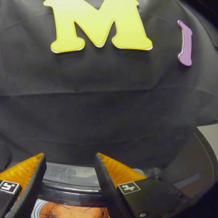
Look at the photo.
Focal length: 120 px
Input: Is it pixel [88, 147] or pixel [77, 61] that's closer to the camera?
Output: pixel [77, 61]
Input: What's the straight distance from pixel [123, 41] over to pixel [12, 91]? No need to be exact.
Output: 20in
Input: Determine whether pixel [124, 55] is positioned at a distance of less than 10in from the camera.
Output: no
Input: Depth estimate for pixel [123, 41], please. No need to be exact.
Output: 13in
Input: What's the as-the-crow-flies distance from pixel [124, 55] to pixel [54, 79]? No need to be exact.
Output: 11in
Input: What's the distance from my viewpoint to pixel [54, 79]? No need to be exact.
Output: 16in
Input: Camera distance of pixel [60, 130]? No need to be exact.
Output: 22in
